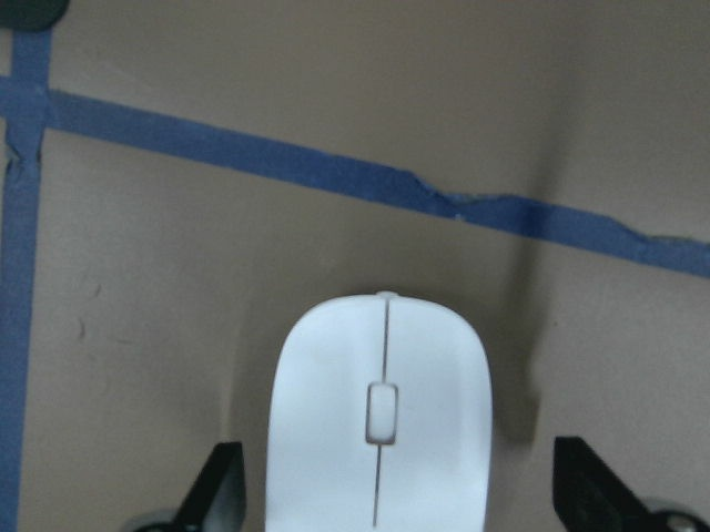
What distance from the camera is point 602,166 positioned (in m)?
0.134

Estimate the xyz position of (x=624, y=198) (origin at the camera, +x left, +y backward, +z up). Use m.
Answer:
(-0.070, -0.136, 0.018)

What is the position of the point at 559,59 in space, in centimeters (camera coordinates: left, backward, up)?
(-5.0, -12.8, 5.2)

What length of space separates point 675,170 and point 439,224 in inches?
2.45

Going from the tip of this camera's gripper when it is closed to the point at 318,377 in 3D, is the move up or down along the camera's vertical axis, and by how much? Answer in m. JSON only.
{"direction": "up", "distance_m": 0.029}

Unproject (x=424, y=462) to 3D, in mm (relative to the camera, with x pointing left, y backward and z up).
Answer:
(-17, -132, -50)

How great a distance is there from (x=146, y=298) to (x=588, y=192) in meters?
0.125

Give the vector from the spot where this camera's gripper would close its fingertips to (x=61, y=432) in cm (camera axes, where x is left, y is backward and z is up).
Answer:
(10.4, 0.0, 0.6)

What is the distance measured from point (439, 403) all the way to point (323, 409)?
0.030 m

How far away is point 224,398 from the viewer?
155 mm

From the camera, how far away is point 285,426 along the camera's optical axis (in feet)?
0.434

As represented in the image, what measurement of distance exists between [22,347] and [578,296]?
16.2cm

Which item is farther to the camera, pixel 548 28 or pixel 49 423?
pixel 49 423

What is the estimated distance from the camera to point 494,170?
0.135 meters

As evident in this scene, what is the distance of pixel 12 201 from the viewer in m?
0.142

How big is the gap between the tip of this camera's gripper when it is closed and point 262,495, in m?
0.044

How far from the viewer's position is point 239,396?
0.507 feet

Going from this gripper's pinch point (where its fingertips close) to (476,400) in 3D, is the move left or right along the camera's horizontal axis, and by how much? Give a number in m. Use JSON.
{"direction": "right", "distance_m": 0.019}

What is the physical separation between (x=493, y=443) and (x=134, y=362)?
0.360ft

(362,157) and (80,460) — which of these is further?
(80,460)

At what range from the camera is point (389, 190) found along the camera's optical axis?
0.138 meters

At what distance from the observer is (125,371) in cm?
15.4

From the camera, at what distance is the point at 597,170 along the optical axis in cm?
13.5

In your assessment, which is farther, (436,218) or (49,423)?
(49,423)

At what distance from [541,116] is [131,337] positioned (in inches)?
5.09
